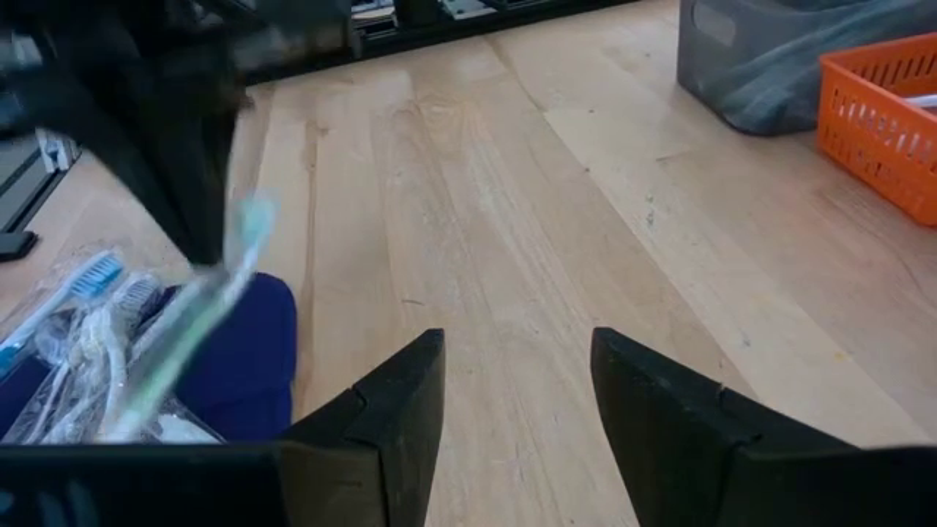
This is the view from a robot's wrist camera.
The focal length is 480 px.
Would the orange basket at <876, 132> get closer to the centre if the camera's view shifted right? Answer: yes
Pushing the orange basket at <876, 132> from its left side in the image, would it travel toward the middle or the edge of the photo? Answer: the edge
